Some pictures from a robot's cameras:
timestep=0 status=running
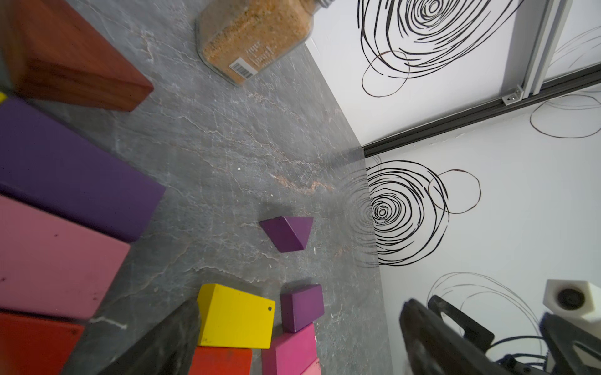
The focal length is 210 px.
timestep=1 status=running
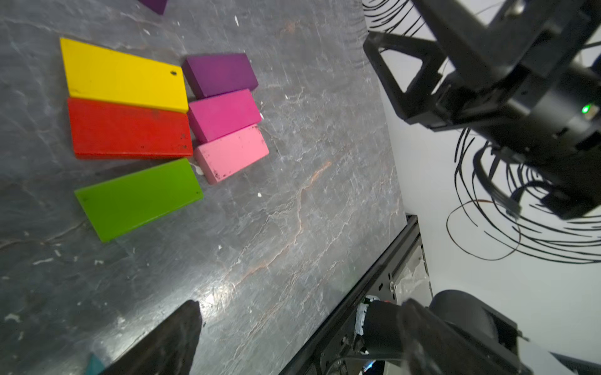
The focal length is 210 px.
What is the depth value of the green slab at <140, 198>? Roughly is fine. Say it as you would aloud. one hundred twenty-nine millimetres
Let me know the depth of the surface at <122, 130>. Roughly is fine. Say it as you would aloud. one hundred twenty-six millimetres
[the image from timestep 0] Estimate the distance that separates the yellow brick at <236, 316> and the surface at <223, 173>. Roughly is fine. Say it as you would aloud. ninety-eight millimetres
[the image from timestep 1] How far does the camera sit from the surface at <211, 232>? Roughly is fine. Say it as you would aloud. one hundred sixty-nine millimetres
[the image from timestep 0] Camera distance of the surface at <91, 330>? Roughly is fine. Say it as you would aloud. ninety millimetres
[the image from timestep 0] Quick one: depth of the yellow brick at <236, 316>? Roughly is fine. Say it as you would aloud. one hundred thirty-six millimetres
